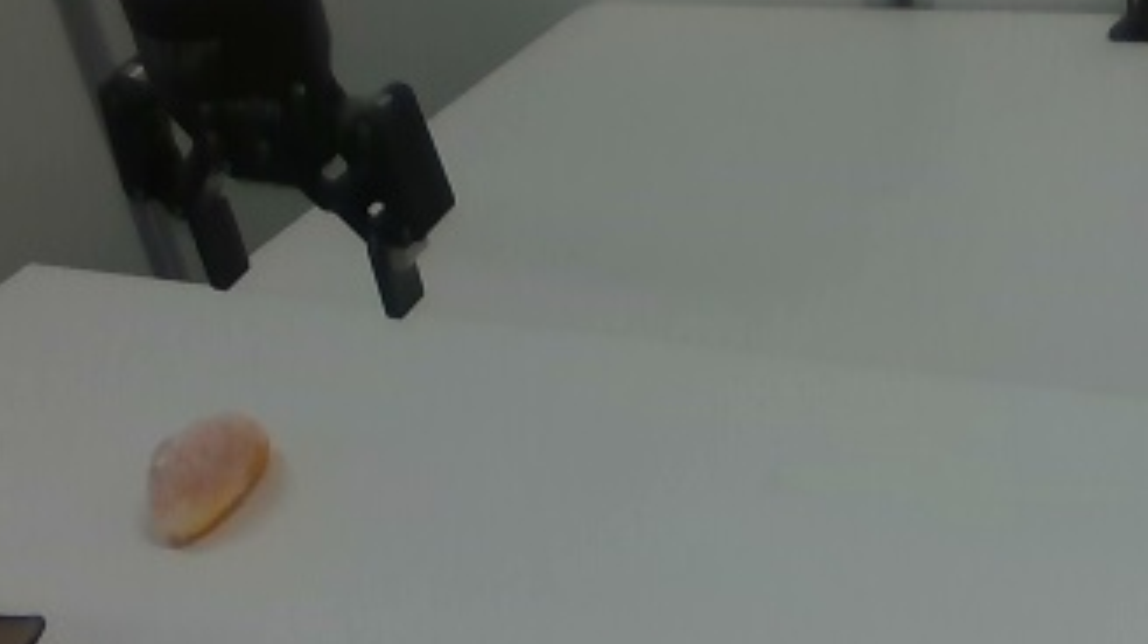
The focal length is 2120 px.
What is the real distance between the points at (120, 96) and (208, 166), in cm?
4.7
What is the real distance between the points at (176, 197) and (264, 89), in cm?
10.3
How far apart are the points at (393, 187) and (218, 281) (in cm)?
12.8
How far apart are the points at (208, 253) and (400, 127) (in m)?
0.133
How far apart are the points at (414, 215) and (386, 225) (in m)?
0.021
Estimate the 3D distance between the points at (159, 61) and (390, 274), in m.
0.128
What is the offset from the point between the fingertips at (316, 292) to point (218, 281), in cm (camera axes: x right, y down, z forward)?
-4.4, -0.5, 0.7
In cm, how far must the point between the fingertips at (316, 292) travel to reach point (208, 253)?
5.0
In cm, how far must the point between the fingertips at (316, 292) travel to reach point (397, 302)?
5.1
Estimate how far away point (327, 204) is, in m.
0.864
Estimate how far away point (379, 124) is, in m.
0.832
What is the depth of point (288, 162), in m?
0.857
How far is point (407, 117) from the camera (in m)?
0.847
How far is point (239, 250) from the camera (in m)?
0.944
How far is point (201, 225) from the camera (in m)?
0.917
